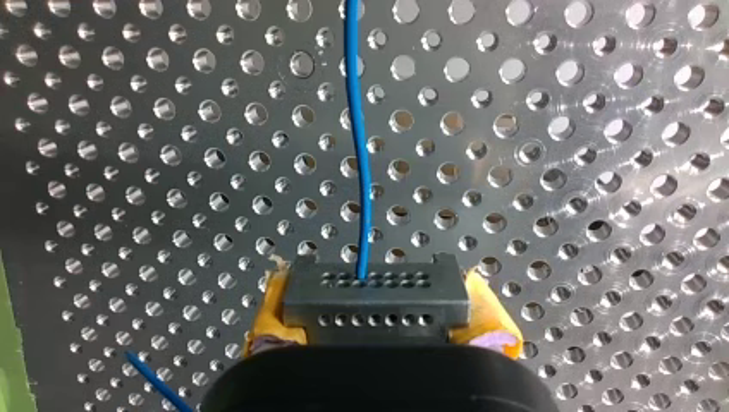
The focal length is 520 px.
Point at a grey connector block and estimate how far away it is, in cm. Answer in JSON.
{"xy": [401, 308], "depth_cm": 11.6}
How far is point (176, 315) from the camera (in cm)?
26.1
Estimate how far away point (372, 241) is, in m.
0.23
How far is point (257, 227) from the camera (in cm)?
23.4
